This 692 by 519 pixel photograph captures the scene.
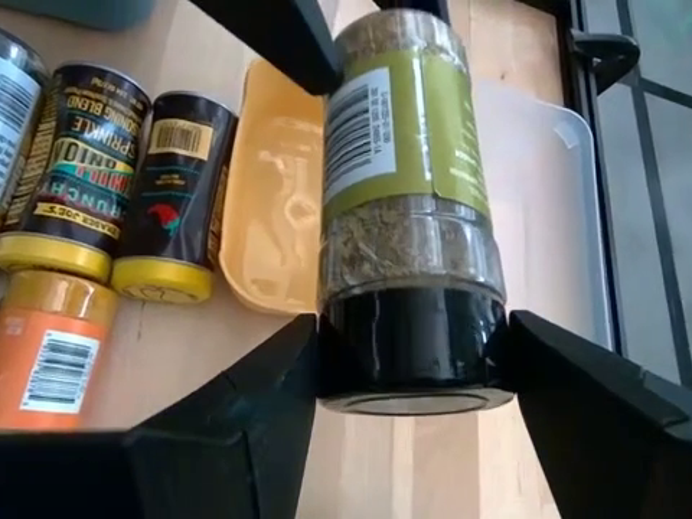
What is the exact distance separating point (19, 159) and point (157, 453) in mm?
242

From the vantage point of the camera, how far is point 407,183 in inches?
4.07

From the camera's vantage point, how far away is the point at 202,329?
272 millimetres

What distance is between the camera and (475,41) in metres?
0.41

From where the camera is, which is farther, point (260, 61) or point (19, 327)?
point (260, 61)

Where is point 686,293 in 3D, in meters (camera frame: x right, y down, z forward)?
(1.263, 0.125, 1.667)

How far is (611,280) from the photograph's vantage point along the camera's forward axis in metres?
0.36

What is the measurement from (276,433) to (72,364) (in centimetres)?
17.9

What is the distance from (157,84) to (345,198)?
25.0 cm

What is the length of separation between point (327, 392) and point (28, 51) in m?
0.25

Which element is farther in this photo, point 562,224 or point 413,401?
point 562,224

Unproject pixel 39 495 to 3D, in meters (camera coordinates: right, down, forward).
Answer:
(-0.024, 0.018, 0.037)

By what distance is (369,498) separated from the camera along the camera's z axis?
27.5 centimetres

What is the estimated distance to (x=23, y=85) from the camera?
0.23 metres

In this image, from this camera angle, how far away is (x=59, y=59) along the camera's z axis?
0.950 feet

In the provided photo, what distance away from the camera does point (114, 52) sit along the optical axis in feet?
0.99

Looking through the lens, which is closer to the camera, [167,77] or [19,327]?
[19,327]
